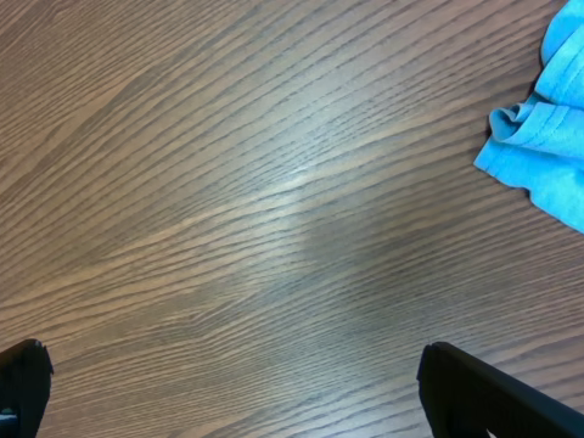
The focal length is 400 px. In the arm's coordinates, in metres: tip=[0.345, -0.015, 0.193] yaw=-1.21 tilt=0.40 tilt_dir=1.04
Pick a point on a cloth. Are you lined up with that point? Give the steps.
Cloth: pixel (551, 153)
Spot straight below the gripper: (306, 232)
Error right in the image ≈ 0.143 m
Error up in the image ≈ 0.056 m
Image right, in the arm's axes = (cos(yaw), sin(yaw)) = (cos(-1.21), sin(-1.21)) = (0.353, -0.936)
Image up, in the arm's axes = (-sin(yaw), cos(yaw)) = (0.936, 0.353)
Move = error right × image right + error up × image up = 0.143 × (0.353, -0.936) + 0.056 × (0.936, 0.353) = (0.103, -0.114) m
Target = tip + move = (0.345, -0.015) + (0.103, -0.114) = (0.448, -0.129) m
Length of the move = √(0.103² + (-0.114)²) = 0.154 m
Lined up (within 0.02 m)? 0.154 ≥ 0.02, so no
